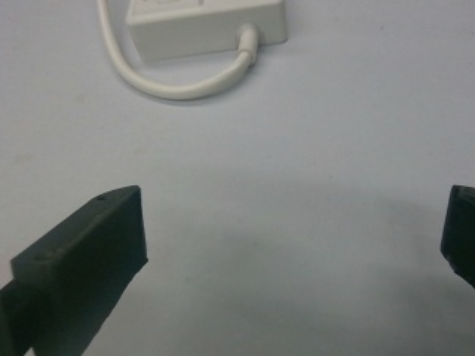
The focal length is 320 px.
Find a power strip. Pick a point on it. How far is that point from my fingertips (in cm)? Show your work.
Where the fingertips would meet: pixel (287, 196), depth ≈ 11.2 cm
Power strip: pixel (178, 27), depth ≈ 17.4 cm
Forward = object depth − fingertip depth = 17.4 − 11.2 = 6.2 cm
Right of the fingertips ≈ -5.4 cm
Down from the fingertips ≈ -8.8 cm
Distance = √(forward² + right² + down²) = √(6.2² + (-5.4)² + (-8.8)²) = 12.0 cm
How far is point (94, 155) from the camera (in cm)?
15.3
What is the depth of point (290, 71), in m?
0.174
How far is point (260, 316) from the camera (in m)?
0.108
